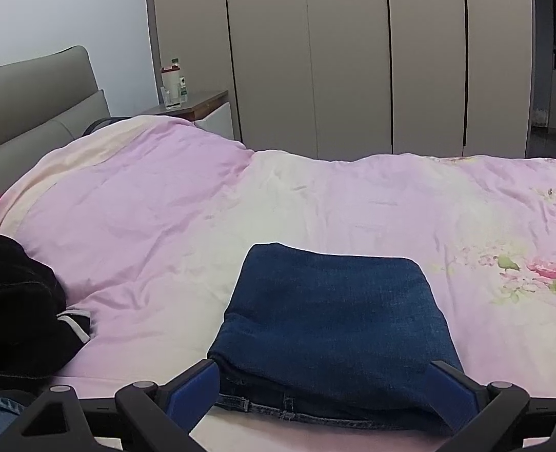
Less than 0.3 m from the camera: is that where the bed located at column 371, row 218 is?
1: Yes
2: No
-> 2
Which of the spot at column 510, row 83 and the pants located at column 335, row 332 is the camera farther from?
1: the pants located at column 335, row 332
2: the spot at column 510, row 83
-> 2
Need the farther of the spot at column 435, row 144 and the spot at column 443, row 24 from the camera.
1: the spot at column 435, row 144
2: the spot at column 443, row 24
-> 1
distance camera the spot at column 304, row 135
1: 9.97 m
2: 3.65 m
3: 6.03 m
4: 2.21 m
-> 4
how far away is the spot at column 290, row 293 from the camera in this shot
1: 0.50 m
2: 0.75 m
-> 1
